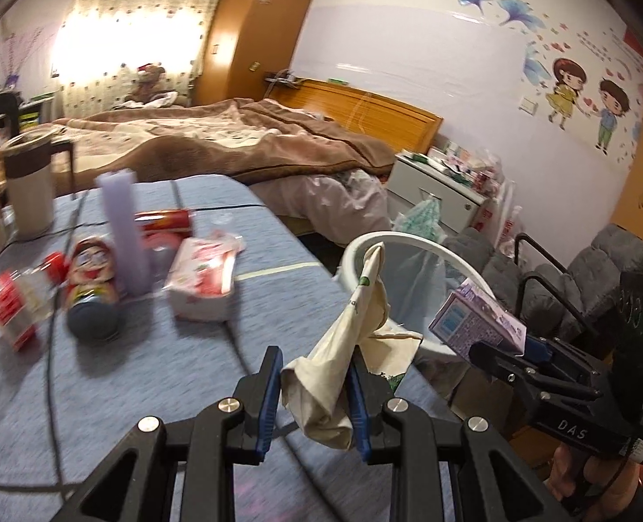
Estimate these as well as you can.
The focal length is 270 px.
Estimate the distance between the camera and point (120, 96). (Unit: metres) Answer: The distance from the camera to point (120, 96) comes out to 1.59 m.
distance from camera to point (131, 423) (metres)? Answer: The distance from the camera to point (131, 423) comes out to 0.12 m.
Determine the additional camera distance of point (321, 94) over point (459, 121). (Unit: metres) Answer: The camera's distance to point (321, 94) is greater than its distance to point (459, 121) by 0.46 m.
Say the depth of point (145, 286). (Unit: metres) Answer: Point (145, 286) has a depth from the camera of 0.21 m.
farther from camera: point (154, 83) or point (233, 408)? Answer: Checking point (154, 83) against point (233, 408), the farther from the camera turns out to be point (154, 83).
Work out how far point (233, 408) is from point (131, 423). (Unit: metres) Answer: Taking depth into account, point (233, 408) and point (131, 423) are 0.12 m apart.
